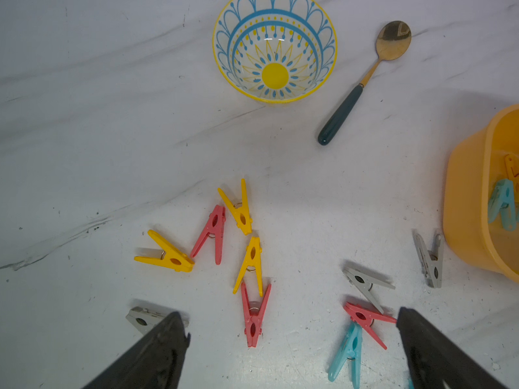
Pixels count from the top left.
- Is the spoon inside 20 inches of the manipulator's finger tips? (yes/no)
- yes
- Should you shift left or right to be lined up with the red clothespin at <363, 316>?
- right
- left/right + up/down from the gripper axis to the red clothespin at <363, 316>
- 3.3 inches right; 4.7 inches down
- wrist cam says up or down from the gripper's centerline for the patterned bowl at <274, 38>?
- up
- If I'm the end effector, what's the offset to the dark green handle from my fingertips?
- 2.2 inches right; 1.7 inches up; 7.6 inches forward
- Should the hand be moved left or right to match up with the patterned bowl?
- left
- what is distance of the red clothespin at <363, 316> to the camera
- about 8.9 inches
